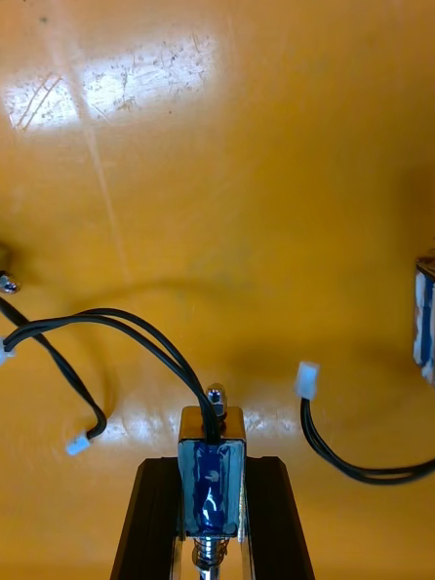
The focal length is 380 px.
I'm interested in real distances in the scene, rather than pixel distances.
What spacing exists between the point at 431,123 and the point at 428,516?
130mm

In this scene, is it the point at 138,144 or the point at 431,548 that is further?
the point at 431,548

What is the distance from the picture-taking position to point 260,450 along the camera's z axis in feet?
0.432

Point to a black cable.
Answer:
[107, 322]

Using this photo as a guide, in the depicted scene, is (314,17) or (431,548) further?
(431,548)

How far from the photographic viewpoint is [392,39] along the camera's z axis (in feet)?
0.272

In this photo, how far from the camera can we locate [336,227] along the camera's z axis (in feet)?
0.328

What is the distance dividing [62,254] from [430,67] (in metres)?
0.104

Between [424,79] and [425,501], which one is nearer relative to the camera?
[424,79]

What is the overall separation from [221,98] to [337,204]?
0.127ft

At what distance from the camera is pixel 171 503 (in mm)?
85

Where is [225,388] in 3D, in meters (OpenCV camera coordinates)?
(0.003, 0.032, 0.123)

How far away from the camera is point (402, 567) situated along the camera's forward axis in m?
0.146

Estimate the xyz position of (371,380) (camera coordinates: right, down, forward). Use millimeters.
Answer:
(47, 28, 116)

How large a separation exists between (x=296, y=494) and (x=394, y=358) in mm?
64

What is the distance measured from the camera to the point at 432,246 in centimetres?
9.9

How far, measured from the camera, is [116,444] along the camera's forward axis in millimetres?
138

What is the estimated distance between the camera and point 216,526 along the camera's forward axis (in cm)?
9.5
